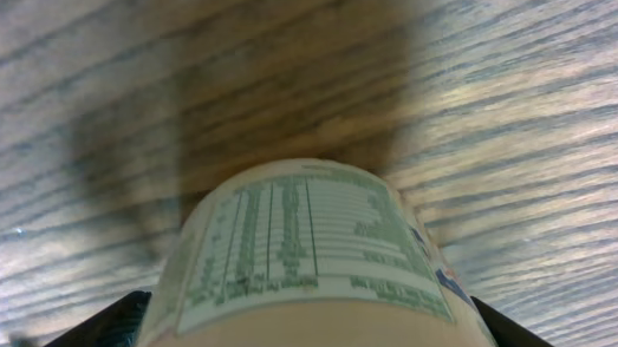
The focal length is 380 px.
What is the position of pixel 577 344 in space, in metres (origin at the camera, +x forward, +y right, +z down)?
(0.130, 0.092, 0.058)

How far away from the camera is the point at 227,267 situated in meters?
0.070

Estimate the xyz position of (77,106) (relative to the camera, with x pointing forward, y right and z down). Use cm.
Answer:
(8.6, -5.2, -1.5)

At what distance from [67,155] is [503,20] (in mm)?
105

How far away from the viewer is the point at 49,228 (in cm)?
9.8

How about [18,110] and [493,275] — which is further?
[493,275]

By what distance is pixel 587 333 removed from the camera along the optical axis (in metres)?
0.128

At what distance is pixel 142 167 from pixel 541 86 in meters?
0.098

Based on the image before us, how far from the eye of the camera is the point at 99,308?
0.363 feet

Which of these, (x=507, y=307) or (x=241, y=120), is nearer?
(x=241, y=120)

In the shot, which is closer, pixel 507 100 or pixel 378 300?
pixel 378 300

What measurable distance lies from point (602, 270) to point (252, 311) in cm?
11.4

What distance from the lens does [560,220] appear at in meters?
0.107

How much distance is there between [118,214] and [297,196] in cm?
4.8

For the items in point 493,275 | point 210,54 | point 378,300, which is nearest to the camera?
point 378,300

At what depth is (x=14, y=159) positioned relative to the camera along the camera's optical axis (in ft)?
0.295

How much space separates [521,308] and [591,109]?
0.065 m

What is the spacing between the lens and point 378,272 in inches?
2.69

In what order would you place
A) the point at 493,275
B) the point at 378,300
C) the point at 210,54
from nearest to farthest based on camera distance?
the point at 378,300
the point at 210,54
the point at 493,275

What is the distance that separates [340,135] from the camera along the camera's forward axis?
0.092 metres

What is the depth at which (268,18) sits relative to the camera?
3.16 inches

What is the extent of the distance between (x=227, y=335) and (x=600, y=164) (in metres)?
0.103

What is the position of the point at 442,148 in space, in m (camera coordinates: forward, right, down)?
(0.096, 0.033, -0.006)
